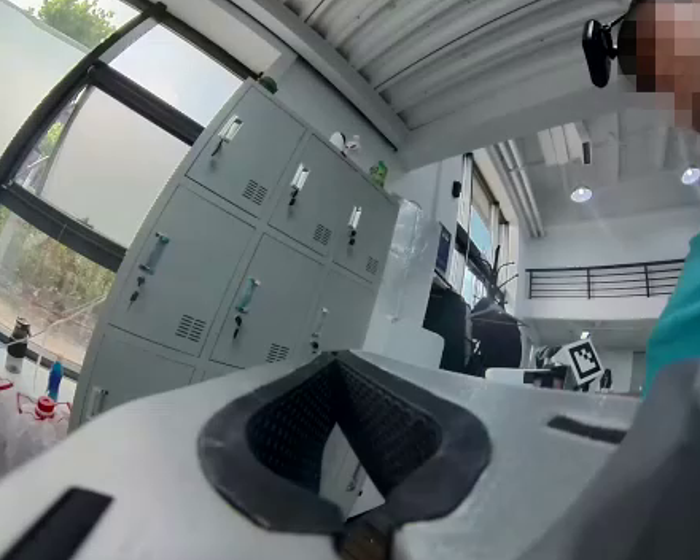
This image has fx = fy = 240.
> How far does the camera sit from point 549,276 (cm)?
The camera is 518 cm from point 549,276.
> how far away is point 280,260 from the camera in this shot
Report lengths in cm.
Point 280,260 sits about 77 cm away.
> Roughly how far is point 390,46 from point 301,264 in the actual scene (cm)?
Best guess: 162 cm.
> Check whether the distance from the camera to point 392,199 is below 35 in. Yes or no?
no
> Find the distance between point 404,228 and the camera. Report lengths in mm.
The camera is 1291 mm from point 404,228.
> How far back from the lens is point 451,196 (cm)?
Its depth is about 263 cm.
